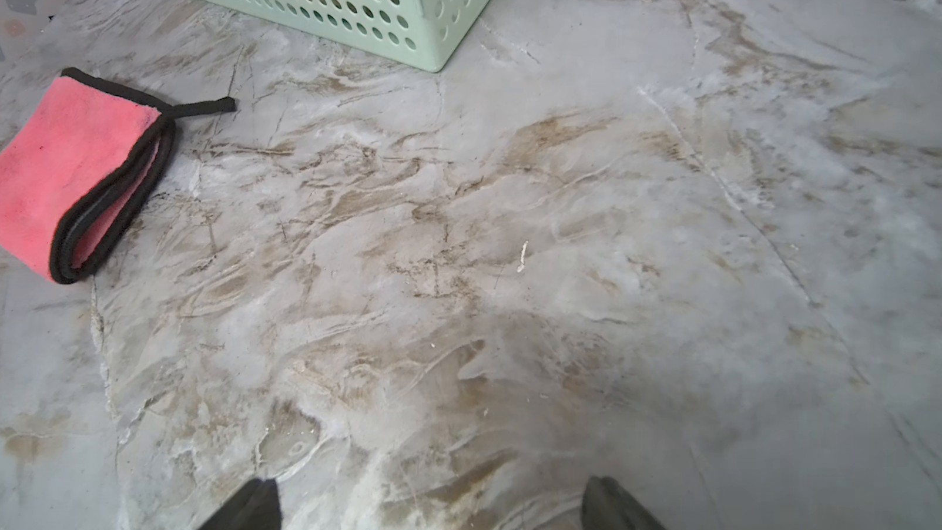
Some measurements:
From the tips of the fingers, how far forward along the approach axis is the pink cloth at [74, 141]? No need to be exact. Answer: 27 cm
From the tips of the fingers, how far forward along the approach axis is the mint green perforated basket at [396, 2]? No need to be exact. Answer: 22 cm
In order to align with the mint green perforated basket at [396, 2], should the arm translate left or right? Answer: left
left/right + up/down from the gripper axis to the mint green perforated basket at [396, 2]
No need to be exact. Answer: left 2 cm and up 12 cm
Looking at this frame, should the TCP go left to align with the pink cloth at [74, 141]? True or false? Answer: true
